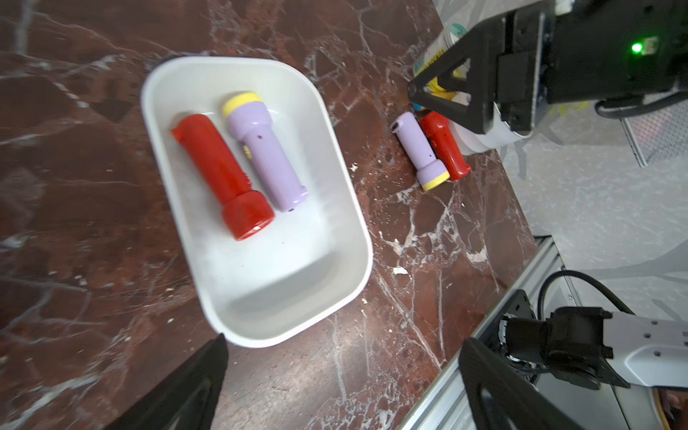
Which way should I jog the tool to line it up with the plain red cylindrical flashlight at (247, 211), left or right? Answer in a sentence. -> With respect to the fingers, the plain red cylindrical flashlight at (247, 211) is located on the left.
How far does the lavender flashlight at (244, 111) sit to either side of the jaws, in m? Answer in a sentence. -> The lateral move that lines the hand up with the lavender flashlight at (244, 111) is 0.100 m left.
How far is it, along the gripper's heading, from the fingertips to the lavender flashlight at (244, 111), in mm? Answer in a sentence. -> The axial distance from the jaws to the lavender flashlight at (244, 111) is 203 mm.
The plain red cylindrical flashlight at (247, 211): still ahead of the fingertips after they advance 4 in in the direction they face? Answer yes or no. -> Yes.
